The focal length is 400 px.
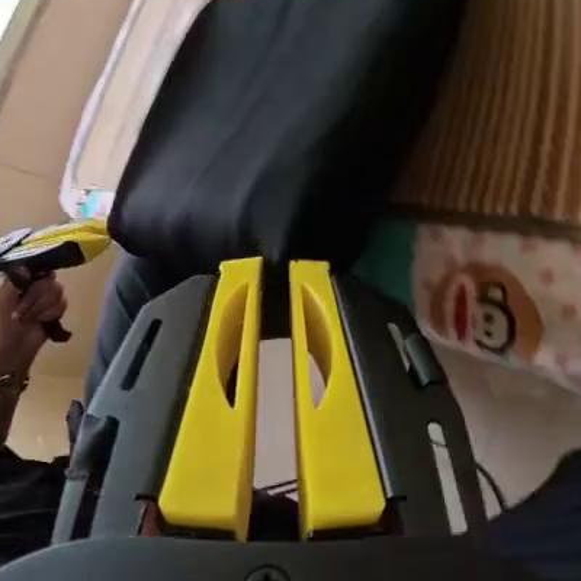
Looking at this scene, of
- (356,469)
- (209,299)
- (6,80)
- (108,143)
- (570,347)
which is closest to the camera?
(356,469)

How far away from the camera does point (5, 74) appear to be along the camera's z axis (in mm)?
1080

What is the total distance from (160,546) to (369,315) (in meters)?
0.07

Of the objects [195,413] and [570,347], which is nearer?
[195,413]

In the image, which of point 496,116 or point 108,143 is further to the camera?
point 108,143

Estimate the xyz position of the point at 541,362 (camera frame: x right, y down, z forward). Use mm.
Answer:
(111, 32, 159)

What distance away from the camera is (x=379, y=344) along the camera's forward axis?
0.09 metres

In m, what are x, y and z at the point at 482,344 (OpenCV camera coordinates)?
(0.091, 0.026, 0.179)

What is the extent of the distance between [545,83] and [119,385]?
0.22 meters

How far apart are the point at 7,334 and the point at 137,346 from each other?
1.264 feet

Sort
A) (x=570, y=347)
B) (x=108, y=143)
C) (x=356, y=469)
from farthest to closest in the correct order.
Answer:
(x=108, y=143) > (x=570, y=347) > (x=356, y=469)

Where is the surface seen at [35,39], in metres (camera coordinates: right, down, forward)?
(-0.902, -0.888, 1.099)

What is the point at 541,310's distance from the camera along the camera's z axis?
159 mm

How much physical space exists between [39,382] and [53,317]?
1.39 meters

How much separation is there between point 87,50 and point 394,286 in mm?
1541

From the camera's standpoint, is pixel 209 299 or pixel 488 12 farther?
pixel 488 12

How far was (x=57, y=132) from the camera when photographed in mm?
1243

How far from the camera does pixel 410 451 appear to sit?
0.07 m

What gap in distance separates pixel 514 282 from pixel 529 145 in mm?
66

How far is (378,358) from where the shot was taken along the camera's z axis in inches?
3.42

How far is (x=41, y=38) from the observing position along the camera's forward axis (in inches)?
43.66

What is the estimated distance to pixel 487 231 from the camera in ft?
0.59

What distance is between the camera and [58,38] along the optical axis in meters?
1.14
